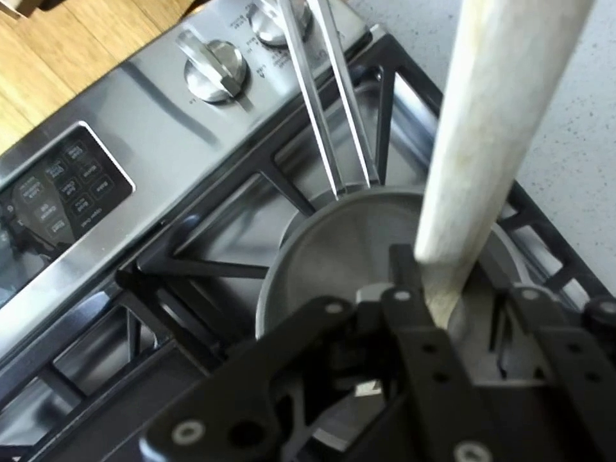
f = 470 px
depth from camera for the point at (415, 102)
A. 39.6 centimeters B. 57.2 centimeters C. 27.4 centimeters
A
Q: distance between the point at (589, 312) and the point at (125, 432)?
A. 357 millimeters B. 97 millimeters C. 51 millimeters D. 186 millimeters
A
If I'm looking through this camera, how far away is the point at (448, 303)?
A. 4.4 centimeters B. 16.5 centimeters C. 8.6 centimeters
B
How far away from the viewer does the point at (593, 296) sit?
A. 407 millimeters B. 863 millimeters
A
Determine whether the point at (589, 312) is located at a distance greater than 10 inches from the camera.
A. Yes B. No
B
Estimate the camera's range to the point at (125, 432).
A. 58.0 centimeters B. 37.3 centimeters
B
